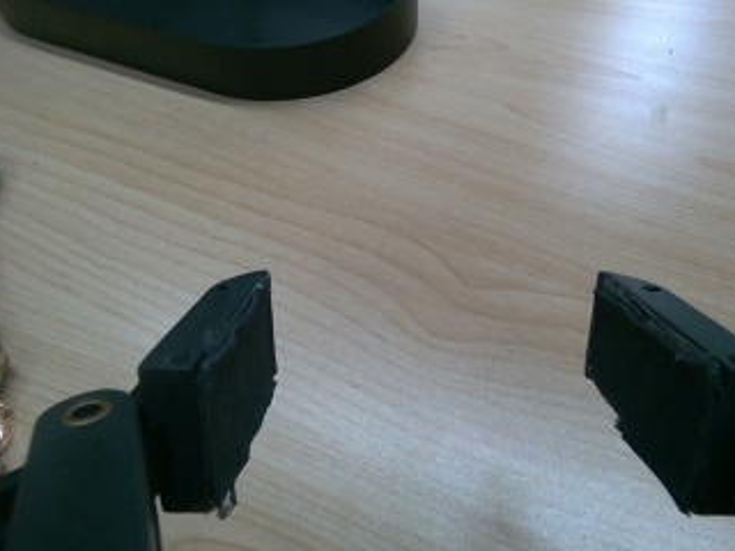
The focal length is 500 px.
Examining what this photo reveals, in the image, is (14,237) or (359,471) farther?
(14,237)

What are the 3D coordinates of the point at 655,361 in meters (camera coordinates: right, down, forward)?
(0.046, 0.014, 0.077)

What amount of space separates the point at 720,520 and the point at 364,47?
241 mm

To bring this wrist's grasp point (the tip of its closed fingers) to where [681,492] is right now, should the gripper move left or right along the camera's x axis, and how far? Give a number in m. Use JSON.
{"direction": "right", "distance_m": 0.032}

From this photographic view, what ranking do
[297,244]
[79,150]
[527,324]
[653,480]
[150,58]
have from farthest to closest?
[150,58]
[79,150]
[297,244]
[527,324]
[653,480]

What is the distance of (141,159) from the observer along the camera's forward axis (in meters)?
0.24

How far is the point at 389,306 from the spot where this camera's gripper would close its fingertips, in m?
0.07

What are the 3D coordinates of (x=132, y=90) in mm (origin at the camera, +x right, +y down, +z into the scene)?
(-128, -101, 276)

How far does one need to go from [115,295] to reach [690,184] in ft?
0.80

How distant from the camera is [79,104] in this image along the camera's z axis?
272mm

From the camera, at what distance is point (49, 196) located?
0.764 ft

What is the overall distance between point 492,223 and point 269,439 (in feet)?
0.39

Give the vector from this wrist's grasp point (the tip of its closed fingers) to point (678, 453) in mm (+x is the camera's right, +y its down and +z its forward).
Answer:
(33, 20, -40)

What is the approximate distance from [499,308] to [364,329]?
0.165 ft

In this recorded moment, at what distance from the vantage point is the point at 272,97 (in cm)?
26.0

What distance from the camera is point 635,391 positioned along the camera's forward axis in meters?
0.08

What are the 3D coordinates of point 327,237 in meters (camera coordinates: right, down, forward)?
(-0.016, -0.016, 0.207)

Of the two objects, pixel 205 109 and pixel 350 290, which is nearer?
pixel 350 290

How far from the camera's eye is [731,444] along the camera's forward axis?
0.07 metres

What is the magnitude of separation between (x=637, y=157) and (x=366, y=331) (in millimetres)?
149

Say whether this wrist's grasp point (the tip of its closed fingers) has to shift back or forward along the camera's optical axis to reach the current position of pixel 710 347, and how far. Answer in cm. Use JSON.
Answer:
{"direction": "back", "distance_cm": 4.3}

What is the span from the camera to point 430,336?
0.581 ft

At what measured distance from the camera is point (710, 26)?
275 mm

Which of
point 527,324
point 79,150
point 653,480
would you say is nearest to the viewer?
point 653,480

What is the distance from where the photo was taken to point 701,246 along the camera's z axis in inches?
7.51

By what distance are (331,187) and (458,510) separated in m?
0.14
